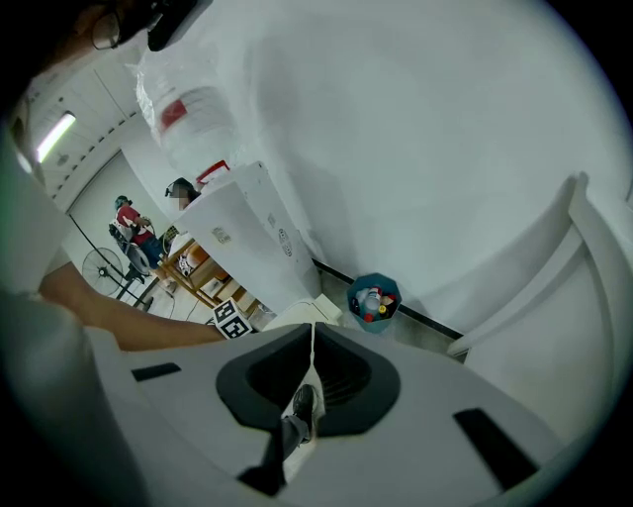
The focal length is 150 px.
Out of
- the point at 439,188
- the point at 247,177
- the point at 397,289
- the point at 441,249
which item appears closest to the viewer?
the point at 439,188

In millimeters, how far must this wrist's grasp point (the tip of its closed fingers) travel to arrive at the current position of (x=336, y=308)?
416

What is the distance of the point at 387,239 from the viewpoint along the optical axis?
1.575 ft

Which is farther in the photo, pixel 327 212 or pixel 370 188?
pixel 327 212

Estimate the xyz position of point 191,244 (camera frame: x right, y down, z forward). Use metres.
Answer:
(-0.739, -0.040, 0.723)

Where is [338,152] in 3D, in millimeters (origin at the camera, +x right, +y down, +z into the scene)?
(62, -279, 379)

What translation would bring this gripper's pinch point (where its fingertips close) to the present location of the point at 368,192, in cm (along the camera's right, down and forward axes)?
(15.8, -22.4, 30.3)

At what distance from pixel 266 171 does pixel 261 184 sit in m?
0.125

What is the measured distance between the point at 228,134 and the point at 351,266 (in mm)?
781

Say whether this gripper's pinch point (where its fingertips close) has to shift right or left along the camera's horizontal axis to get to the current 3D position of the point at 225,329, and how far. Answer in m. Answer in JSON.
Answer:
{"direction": "left", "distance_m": 0.213}

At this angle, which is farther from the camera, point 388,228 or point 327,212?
point 327,212

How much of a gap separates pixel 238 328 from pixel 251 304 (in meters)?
0.863

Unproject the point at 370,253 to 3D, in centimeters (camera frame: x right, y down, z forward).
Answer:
(22.2, 0.9, 60.1)

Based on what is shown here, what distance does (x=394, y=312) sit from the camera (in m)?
0.541

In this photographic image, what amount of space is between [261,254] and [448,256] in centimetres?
60.9

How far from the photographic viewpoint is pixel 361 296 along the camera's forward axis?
0.656 m

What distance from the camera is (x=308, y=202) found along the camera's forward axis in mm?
658

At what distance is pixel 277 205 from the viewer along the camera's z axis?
25.03 inches

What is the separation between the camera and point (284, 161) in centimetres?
56.3

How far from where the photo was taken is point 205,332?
26.7cm

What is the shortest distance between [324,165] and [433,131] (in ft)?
1.071

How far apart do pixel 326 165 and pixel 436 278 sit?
524mm

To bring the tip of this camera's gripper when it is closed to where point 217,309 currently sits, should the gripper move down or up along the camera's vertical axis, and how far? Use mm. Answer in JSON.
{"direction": "down", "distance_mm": 100}

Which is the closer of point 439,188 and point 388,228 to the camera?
point 439,188

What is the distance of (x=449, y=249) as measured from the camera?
1.069ft

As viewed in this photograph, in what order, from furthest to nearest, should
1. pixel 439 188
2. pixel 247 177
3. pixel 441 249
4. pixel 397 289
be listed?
pixel 397 289
pixel 247 177
pixel 441 249
pixel 439 188

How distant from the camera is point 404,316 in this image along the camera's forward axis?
0.683 meters
